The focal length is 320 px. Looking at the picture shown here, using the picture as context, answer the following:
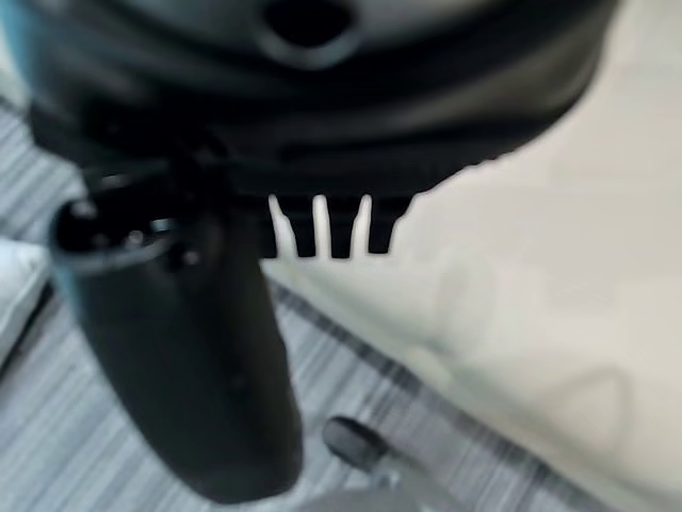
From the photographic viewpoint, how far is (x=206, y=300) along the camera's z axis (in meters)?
0.07

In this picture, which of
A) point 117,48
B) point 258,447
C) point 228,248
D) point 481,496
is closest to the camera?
point 117,48

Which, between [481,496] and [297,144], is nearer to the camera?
[297,144]

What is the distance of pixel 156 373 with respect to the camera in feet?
0.24

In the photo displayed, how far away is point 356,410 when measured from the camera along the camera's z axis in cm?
59.6

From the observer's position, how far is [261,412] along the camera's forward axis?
0.284ft

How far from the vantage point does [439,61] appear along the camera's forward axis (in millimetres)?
46

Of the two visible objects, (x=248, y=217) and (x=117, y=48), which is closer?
(x=117, y=48)

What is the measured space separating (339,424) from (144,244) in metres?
0.60

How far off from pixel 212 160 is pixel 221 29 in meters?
0.02

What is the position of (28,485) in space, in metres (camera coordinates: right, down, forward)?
(-0.610, 0.428, 0.614)

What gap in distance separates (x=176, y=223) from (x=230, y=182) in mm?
13

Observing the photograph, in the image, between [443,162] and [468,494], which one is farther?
[468,494]

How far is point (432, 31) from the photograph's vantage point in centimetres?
4.3

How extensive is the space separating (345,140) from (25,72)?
5.3 cm

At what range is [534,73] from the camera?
0.05m

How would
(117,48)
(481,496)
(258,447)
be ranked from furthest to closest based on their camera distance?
(481,496)
(258,447)
(117,48)

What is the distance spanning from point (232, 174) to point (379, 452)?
629 millimetres

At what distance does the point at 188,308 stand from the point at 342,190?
4.0cm

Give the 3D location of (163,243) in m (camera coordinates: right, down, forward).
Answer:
(-0.034, -0.004, 0.062)

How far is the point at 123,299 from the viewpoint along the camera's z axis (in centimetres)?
6.3

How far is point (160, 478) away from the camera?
584 millimetres

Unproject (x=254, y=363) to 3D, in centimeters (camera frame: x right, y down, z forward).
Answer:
(-2.1, 2.4, 8.0)
